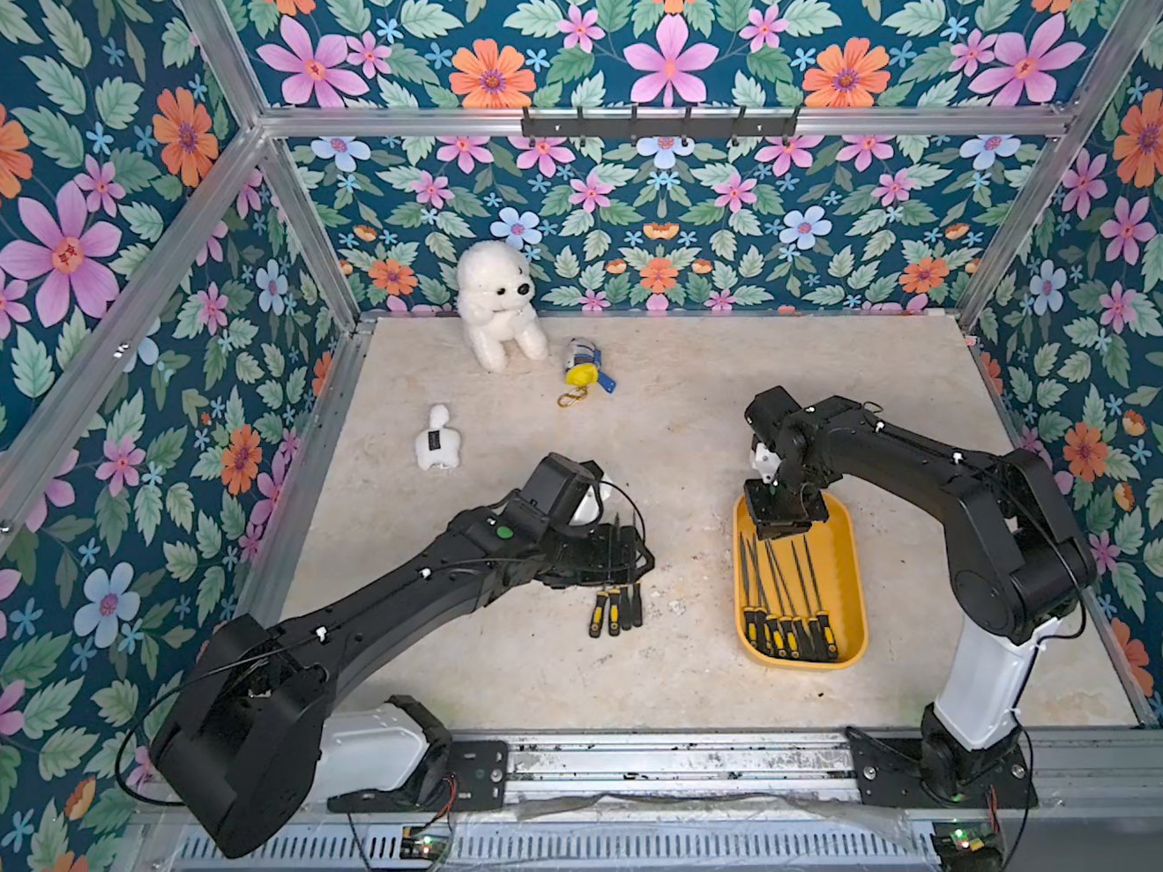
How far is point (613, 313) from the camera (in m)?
1.26
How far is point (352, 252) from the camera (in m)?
1.16
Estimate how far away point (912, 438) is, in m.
0.62
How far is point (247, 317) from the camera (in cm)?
97.0
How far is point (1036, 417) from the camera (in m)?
1.07
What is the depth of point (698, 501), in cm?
98.6
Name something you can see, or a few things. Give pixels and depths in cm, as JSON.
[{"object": "white plush seal toy", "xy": [495, 287], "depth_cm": 102.8}, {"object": "yellow blue small toy", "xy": [581, 363], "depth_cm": 109.6}]
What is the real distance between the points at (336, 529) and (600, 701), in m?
0.46
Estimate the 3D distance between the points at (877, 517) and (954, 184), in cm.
55.6
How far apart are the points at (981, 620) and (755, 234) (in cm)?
75.6
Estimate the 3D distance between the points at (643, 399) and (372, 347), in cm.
51.5
